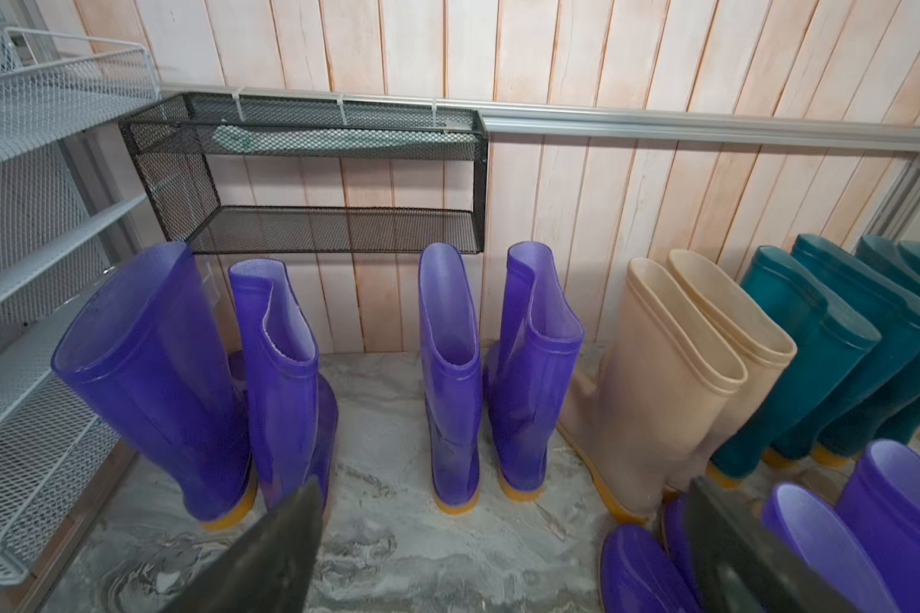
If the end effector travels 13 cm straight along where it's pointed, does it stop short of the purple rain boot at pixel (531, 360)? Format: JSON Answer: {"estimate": true}
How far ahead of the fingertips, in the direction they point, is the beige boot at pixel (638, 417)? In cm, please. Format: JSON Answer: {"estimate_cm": 23}
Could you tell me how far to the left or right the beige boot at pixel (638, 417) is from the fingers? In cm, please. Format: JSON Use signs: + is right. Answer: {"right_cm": 14}
